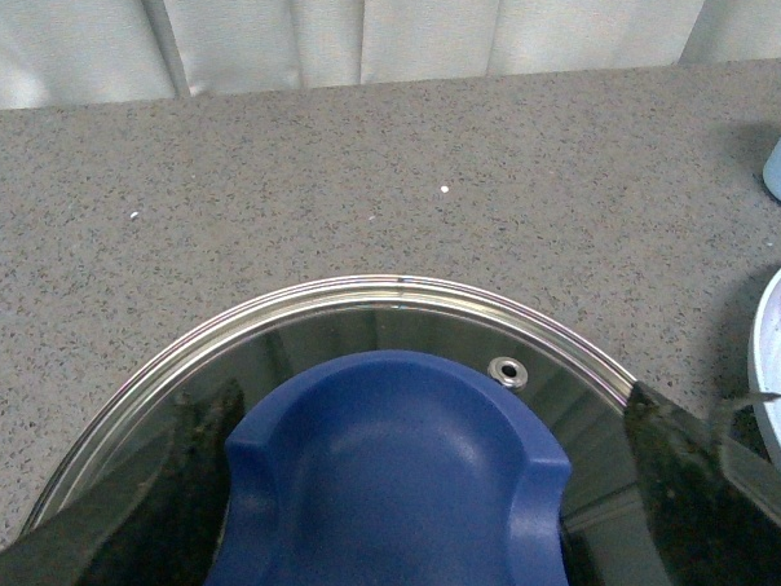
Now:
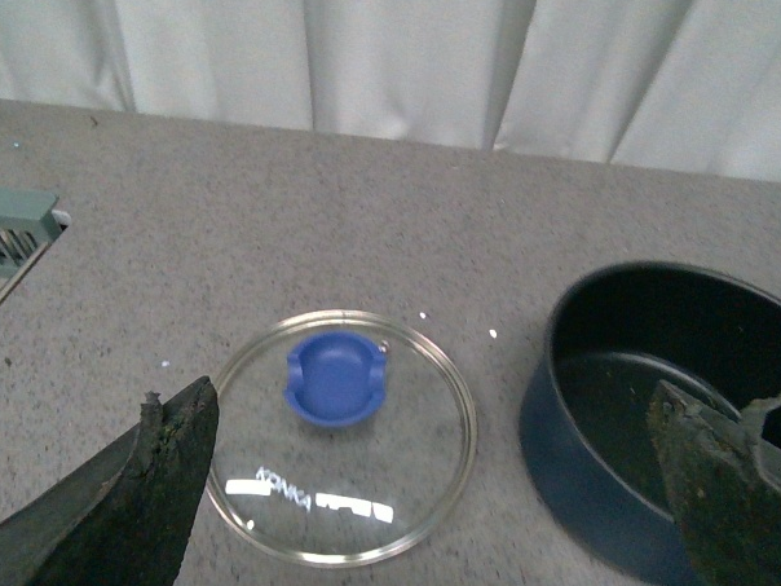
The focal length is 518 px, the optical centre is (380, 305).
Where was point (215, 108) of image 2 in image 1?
out of view
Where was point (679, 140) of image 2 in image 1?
[436, 35]
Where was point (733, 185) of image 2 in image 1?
[521, 85]
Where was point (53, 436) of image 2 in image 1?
out of view
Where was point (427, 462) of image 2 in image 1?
out of view
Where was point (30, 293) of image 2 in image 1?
out of view
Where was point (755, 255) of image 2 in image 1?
[551, 183]
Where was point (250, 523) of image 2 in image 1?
out of view
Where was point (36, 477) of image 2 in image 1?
out of view
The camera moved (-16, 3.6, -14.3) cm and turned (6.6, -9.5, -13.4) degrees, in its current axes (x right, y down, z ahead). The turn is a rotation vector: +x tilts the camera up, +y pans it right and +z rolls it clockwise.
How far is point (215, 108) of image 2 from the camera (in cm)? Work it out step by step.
Same point in image 1: out of view, so can't triangulate
Depth ≈ 55.4 cm
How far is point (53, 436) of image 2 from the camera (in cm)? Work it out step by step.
Same point in image 1: out of view, so can't triangulate
Depth ≈ 30.9 cm
